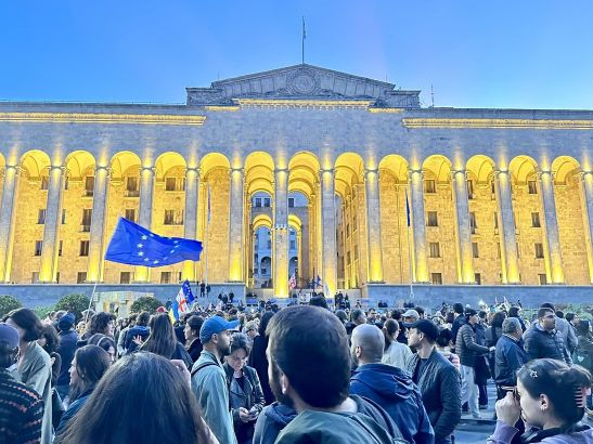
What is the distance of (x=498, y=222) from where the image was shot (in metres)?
39.2

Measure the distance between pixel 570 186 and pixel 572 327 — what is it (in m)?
37.1

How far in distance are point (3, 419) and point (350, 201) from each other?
44.8 m

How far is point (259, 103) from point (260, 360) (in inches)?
1368

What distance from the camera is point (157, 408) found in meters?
1.76

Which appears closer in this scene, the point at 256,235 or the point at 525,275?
the point at 525,275

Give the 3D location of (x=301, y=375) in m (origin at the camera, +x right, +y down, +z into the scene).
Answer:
(0.02, 0.68, 2.11)

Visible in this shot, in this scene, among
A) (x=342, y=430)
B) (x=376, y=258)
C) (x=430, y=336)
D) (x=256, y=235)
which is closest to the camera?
(x=342, y=430)

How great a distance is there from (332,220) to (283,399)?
34867 mm

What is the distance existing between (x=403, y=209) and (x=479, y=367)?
32262 millimetres

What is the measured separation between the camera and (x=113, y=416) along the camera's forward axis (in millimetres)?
1744

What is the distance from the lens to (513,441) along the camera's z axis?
11.2ft

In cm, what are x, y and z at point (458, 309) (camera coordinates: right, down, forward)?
(395, 213, 1169)

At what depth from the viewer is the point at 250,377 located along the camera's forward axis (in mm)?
5156

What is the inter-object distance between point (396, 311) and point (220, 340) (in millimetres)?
7474

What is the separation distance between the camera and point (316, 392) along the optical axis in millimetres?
2078

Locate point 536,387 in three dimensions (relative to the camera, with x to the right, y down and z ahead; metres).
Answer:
(1.49, 1.03, 2.98)

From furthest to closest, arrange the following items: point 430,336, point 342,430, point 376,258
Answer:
point 376,258 > point 430,336 > point 342,430

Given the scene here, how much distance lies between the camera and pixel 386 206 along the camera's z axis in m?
42.7

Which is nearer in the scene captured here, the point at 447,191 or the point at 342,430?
the point at 342,430

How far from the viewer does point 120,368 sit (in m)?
1.87

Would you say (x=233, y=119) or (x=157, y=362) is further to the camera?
(x=233, y=119)

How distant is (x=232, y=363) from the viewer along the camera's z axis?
5.06 metres
